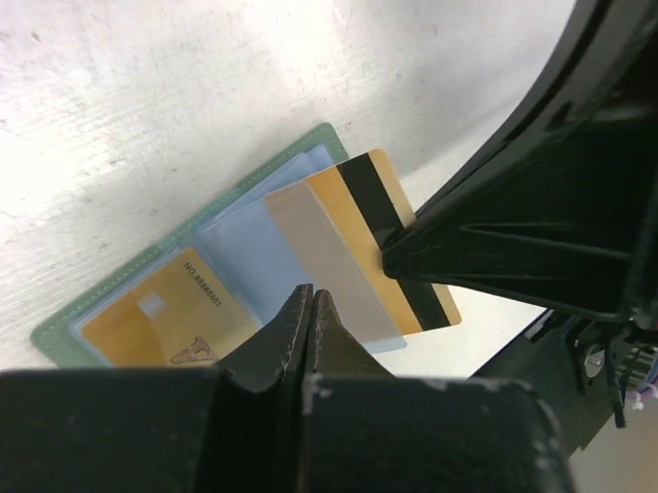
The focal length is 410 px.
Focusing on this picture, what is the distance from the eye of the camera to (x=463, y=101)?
0.247 m

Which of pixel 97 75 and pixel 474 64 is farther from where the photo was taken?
pixel 474 64

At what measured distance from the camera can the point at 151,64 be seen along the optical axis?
16.4 cm

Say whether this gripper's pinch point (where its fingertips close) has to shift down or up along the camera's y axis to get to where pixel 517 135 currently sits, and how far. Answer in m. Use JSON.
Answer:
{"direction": "up", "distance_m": 0.054}

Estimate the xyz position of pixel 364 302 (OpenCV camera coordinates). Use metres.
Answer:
(0.016, 0.021, 0.169)

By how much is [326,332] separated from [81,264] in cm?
11.8

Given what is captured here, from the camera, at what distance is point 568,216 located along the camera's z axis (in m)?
0.120

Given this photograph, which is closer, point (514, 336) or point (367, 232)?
point (367, 232)

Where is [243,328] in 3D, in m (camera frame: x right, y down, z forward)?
(-0.039, 0.036, 0.190)

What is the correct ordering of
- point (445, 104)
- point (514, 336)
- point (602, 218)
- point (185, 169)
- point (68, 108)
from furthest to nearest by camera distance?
point (514, 336) > point (445, 104) > point (185, 169) > point (68, 108) > point (602, 218)

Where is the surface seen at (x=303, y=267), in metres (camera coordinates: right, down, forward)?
(-0.010, 0.007, 0.170)

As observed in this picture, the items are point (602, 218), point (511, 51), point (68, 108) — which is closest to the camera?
point (602, 218)

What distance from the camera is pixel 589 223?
0.119 m

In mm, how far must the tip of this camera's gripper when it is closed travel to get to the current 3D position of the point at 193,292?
60

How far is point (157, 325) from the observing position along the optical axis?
0.171m

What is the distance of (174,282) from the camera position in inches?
6.85

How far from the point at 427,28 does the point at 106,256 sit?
205 mm

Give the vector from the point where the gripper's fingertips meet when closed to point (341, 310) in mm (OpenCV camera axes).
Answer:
(11, 8, 24)

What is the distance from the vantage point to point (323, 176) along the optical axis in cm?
14.5

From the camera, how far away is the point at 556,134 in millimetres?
106

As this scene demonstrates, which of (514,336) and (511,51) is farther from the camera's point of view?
(514,336)

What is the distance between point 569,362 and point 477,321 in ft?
0.432

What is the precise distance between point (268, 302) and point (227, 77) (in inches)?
4.08

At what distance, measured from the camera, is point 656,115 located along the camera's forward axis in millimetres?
96

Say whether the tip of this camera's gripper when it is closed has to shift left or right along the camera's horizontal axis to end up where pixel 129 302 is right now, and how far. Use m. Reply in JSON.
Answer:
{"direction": "left", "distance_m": 0.077}

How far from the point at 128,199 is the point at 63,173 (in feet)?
0.081
